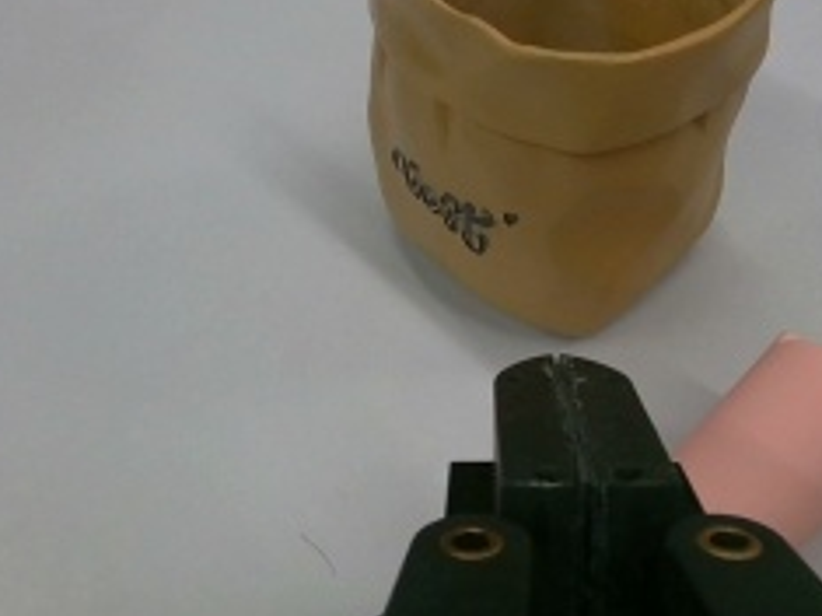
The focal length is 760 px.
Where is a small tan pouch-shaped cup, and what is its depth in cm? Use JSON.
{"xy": [561, 78], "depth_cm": 12.1}
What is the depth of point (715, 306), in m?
0.187
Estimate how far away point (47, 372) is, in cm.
18.1
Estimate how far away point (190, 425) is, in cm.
17.2
